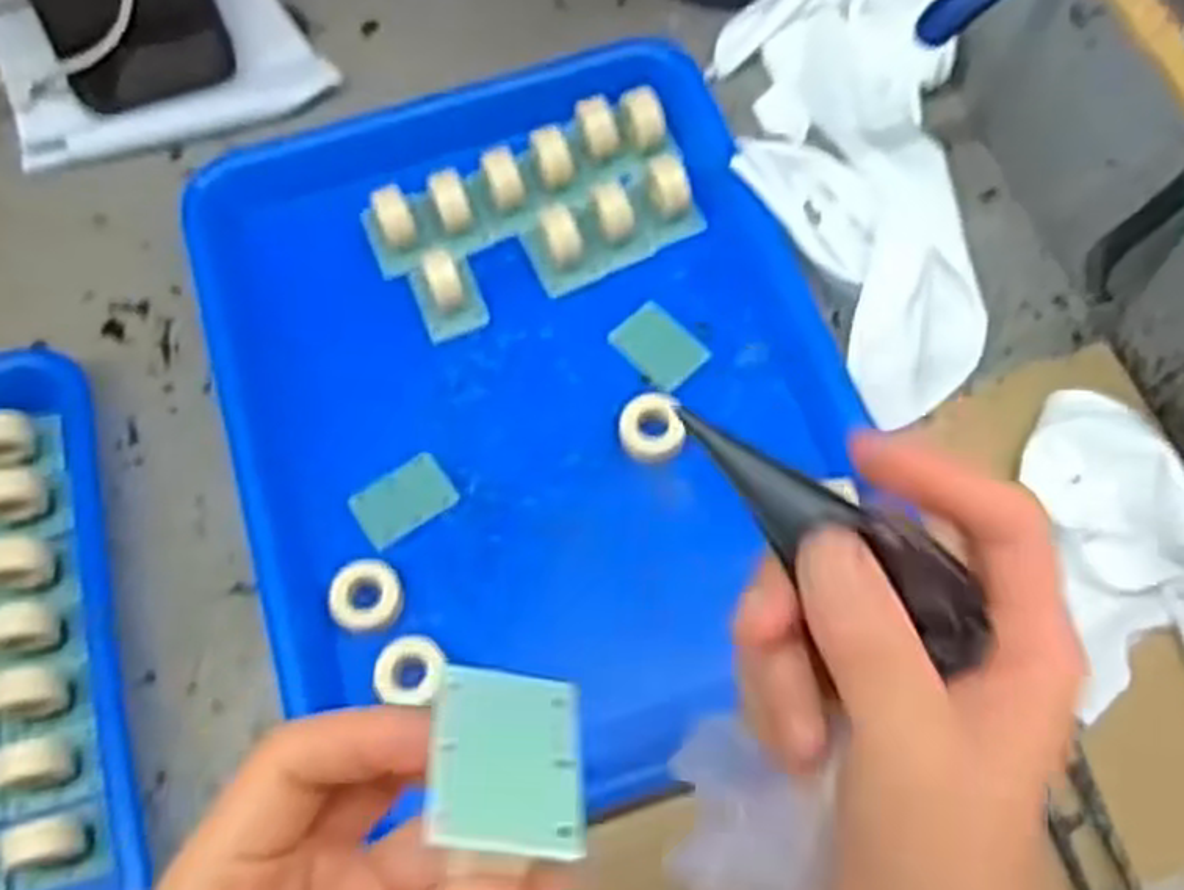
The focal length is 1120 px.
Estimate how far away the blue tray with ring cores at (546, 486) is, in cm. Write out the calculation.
Endpoints: (436, 94), (637, 803)
Real span ≈ 31.7 cm
Apparent span = sqrt((637 - 436)^2 + (803 - 94)^2) = 737 px
Distance from the camera = focal length * real span / apparent span = 1120 * 31.7 / 737 = 48.2 cm
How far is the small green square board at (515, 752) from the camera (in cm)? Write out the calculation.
Endpoints: (502, 671), (502, 855)
Real span ≈ 3.3 cm
Apparent span = 855 - 671 = 184 px
Distance from the camera = focal length * real span / apparent span = 1120 * 3.3 / 184 = 20.1 cm
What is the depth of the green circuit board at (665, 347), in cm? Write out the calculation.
Endpoints: (629, 315), (691, 376)
Real span ≈ 3.9 cm
Apparent span = sqrt((691 - 629)^2 + (376 - 315)^2) = 87 px
Distance from the camera = focal length * real span / apparent span = 1120 * 3.9 / 87 = 50.2 cm
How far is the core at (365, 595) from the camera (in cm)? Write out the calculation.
Endpoints: (327, 595), (403, 595)
Real span ≈ 3.0 cm
Apparent span = 403 - 327 = 76 px
Distance from the camera = focal length * real span / apparent span = 1120 * 3.0 / 76 = 44.2 cm
